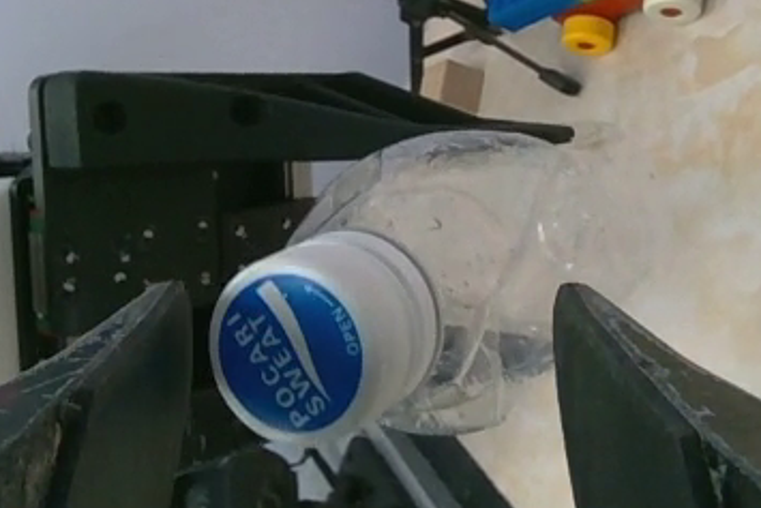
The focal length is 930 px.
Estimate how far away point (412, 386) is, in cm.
15.8
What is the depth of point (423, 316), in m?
0.156
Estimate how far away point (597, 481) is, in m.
0.116
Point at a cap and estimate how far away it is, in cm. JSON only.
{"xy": [326, 335], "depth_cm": 14.1}
